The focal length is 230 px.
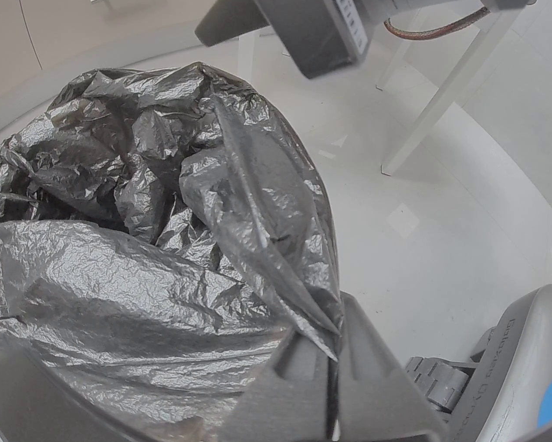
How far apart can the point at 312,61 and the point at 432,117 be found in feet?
1.26

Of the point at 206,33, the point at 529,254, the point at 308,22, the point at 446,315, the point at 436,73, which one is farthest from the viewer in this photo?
the point at 436,73

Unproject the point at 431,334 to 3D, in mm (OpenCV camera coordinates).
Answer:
(267, 223, 336)

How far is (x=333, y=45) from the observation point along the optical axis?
0.04 m

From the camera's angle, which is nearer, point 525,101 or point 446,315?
point 446,315

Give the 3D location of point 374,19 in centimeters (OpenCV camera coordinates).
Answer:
(2.6, -5.9, 4.5)

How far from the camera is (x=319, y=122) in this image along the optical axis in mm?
502

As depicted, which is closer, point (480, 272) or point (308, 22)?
point (308, 22)

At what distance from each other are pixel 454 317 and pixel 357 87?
0.68 metres

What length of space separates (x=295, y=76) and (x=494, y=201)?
73.3 cm

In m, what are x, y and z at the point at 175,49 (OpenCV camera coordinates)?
(-0.331, -0.486, 0.543)

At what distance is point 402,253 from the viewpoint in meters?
0.39

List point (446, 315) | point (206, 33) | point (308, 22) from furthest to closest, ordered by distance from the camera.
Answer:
point (446, 315) > point (206, 33) > point (308, 22)

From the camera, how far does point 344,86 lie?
0.58 meters

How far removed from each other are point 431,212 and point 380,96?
413 millimetres

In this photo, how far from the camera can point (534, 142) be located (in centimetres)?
47.1

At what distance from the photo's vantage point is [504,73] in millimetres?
438

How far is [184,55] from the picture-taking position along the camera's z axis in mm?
549

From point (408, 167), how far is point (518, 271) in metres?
0.45

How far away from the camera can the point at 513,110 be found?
0.49 meters

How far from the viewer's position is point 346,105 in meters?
0.54

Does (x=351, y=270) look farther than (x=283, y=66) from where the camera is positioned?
No

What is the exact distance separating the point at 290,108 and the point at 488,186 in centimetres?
66.1
